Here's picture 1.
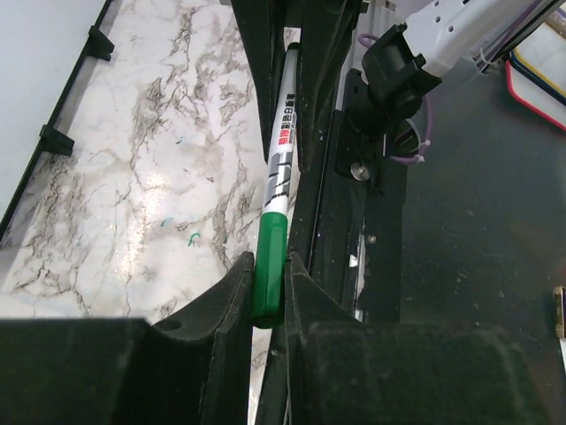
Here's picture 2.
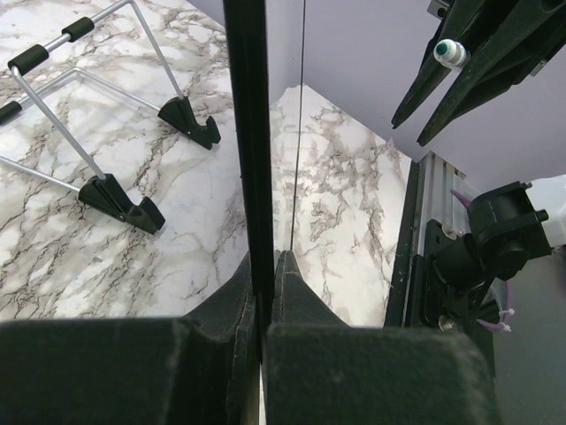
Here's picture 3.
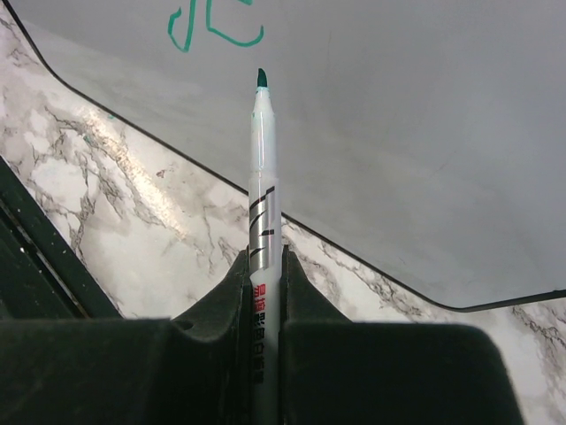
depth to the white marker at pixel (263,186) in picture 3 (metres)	0.106
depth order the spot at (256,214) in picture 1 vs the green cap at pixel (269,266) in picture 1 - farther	spot at (256,214) in picture 1
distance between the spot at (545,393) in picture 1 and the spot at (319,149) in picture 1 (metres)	0.452
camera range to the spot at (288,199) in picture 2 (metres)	0.430
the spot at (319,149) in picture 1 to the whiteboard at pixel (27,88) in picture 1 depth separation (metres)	0.163
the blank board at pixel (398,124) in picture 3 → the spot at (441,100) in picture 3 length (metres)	0.043
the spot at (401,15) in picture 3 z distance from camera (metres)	0.310
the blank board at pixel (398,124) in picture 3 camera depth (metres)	0.308
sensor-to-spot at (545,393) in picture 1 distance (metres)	0.464
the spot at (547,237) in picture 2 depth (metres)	0.361
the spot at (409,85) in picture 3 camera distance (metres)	0.308
